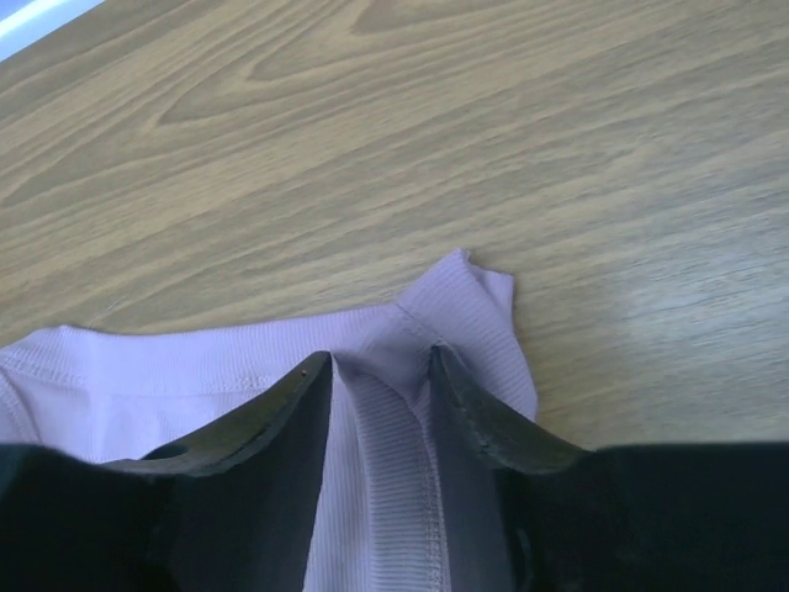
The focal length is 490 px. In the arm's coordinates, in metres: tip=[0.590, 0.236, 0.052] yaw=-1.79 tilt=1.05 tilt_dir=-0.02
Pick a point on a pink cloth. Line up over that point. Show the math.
Pink cloth: pixel (102, 397)
Going straight down, the gripper lands at: (385, 362)
Offset right in the picture ≈ -0.126 m
Offset up in the picture ≈ -0.013 m
Picture right, in the arm's axes = (cos(yaw), sin(yaw)) = (cos(-1.79), sin(-1.79)) = (-0.217, -0.976)
Picture up, in the arm's axes = (-sin(yaw), cos(yaw)) = (0.976, -0.217)
Move = offset right × picture right + offset up × picture up = -0.126 × (-0.217, -0.976) + (-0.013) × (0.976, -0.217) = (0.015, 0.126) m
Target = tip + move = (0.590, 0.236) + (0.015, 0.126) = (0.605, 0.362) m
Length of the move = √(0.015² + 0.126²) = 0.127 m
Lined up before moving (within 0.02 m)? 0.127 ≥ 0.02, so no
